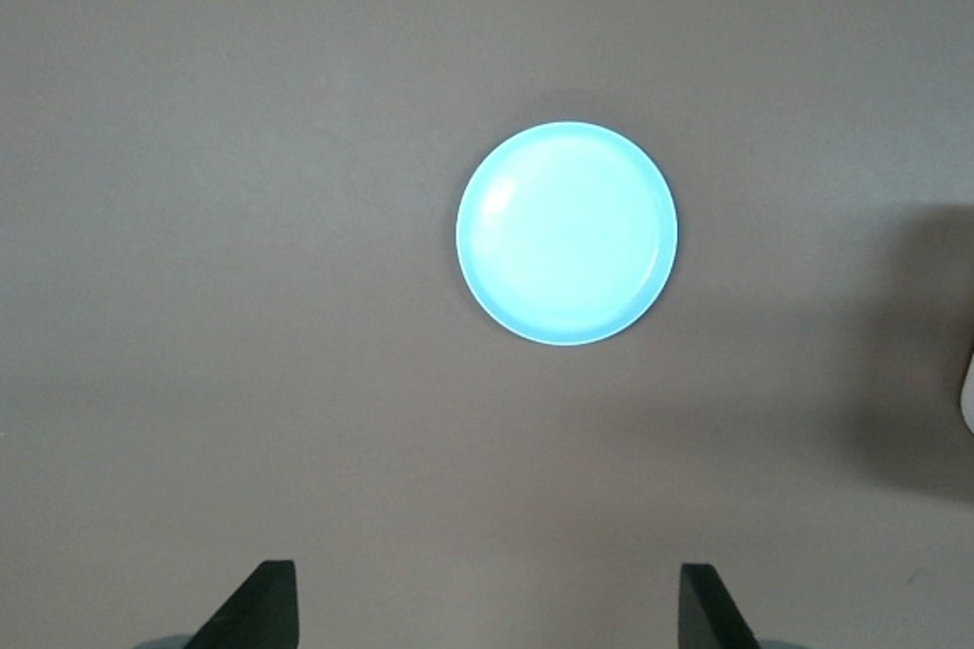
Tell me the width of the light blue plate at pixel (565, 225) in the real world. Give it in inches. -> roughly 7in
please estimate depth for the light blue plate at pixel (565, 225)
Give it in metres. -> Looks like 0.55m.
